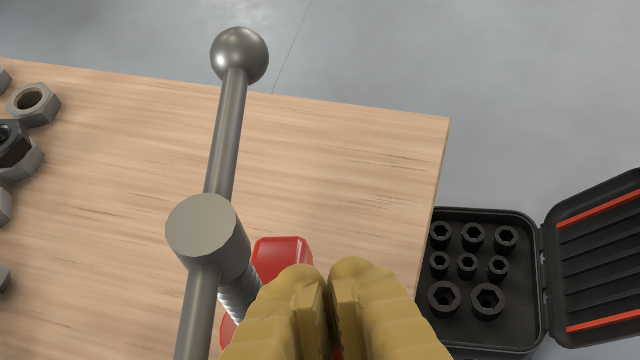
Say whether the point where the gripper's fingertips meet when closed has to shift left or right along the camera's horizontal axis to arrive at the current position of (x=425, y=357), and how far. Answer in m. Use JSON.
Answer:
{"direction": "right", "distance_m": 0.022}

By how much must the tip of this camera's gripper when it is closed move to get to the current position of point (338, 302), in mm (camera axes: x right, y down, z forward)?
(2, -12, -37)

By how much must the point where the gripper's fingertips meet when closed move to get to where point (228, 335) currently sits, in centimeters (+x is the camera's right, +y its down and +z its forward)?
(-5.8, 3.8, 10.8)

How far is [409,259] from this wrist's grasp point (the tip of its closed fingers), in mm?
388

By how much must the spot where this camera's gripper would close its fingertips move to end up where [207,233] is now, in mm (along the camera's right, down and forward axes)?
(-50, -32, 2)

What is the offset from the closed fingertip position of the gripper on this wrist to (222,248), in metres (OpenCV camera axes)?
(-0.043, -0.026, -0.001)

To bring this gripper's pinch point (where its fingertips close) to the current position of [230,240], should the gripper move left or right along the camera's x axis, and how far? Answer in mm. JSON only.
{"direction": "left", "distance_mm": 40}

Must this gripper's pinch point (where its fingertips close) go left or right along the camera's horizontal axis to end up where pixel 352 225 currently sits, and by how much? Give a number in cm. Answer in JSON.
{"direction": "right", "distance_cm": 3.2}

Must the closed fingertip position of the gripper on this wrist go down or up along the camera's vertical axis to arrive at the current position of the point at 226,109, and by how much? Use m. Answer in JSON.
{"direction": "up", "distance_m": 0.087}

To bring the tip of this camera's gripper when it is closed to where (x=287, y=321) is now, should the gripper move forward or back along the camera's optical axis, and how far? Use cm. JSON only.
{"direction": "back", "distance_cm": 3.8}

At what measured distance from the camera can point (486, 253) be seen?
1451mm

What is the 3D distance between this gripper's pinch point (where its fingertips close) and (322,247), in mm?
398

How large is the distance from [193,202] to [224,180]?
0.069 feet

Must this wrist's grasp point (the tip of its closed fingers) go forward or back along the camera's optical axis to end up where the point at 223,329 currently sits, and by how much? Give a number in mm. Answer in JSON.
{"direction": "forward", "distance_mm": 111}

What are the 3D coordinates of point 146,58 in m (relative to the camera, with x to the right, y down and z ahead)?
(-0.632, -0.442, 2.078)

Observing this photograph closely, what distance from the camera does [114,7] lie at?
2271 millimetres

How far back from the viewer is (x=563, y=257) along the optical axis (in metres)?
1.323

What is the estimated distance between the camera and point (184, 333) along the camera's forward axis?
0.215 metres

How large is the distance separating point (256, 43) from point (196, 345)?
156mm
